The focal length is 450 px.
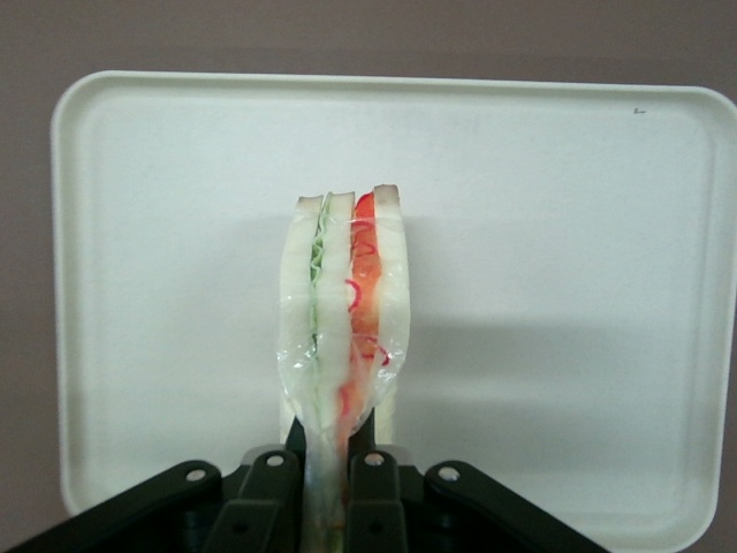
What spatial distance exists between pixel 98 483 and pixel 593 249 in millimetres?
324

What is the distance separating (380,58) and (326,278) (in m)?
0.160

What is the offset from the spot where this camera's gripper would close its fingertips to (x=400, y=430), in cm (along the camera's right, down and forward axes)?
(2.9, 3.4, 9.8)

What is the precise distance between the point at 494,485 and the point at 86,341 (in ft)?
0.827

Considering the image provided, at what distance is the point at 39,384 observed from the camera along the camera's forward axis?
0.871 feet

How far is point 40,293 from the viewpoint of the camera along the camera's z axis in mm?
261

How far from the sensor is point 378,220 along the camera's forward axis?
0.537 feet

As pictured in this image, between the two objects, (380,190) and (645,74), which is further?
(645,74)

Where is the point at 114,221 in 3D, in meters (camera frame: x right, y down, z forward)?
(-0.149, -0.035, 0.257)

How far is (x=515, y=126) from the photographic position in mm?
250

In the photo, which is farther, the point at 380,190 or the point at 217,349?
the point at 217,349

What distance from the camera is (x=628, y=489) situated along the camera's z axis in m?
0.265

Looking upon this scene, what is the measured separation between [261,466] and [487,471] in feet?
0.626

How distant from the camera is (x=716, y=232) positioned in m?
0.253

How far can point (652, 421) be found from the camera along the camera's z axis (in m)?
0.262

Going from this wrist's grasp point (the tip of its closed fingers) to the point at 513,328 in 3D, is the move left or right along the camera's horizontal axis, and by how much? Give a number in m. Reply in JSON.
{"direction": "right", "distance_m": 0.094}

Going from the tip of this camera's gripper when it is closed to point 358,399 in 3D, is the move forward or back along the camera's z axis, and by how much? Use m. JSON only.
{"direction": "back", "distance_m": 0.027}

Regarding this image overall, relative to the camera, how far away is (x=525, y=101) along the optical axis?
24.9 centimetres

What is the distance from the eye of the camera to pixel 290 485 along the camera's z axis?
4.26 inches

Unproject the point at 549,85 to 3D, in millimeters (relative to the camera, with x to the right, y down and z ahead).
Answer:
(99, -109, 246)

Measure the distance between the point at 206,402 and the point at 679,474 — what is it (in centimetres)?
28.5

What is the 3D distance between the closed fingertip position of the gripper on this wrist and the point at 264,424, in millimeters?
119

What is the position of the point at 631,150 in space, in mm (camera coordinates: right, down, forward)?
(147, -75, 250)

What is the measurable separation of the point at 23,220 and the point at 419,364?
245 millimetres

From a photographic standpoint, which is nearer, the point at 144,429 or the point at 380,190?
the point at 380,190
